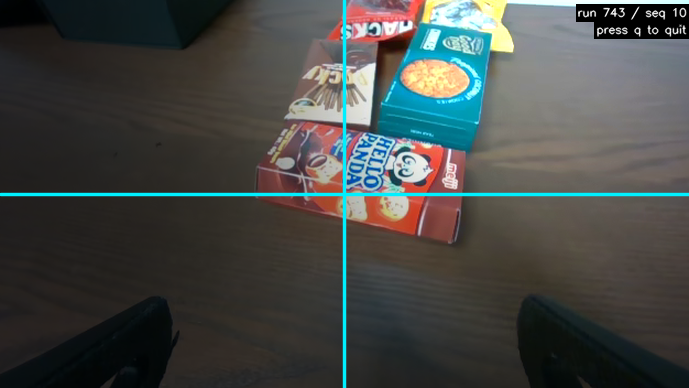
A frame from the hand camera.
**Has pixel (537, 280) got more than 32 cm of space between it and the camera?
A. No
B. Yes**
A

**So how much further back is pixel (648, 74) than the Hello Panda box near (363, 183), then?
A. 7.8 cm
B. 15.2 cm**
B

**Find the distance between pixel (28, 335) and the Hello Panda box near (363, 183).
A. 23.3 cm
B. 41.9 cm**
A

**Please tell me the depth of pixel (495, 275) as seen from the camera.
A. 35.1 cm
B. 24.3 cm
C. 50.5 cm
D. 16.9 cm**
B

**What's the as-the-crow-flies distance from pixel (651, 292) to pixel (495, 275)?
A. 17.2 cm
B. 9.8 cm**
B

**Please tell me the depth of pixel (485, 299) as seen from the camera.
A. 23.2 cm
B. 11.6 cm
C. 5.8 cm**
A

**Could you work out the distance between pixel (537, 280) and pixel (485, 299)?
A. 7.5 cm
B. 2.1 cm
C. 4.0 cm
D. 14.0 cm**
C

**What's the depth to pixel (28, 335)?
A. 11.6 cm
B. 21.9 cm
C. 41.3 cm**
B

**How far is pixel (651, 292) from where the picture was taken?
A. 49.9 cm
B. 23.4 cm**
B

